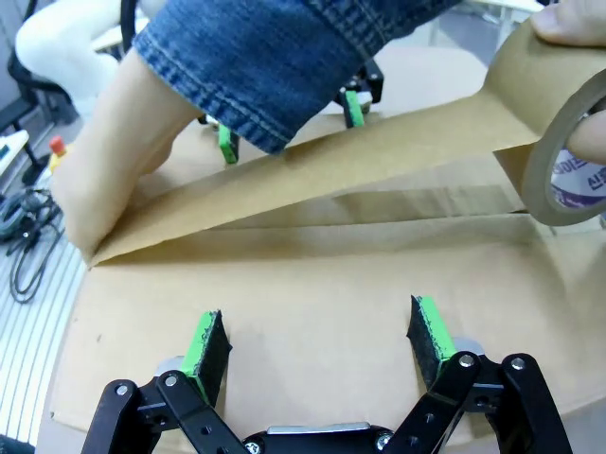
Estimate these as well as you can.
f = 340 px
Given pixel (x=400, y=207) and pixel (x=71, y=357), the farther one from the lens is pixel (x=400, y=207).
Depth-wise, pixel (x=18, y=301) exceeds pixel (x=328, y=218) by 0.265 m.
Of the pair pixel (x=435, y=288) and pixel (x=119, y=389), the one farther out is pixel (x=435, y=288).
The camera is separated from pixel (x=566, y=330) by 0.138 m.
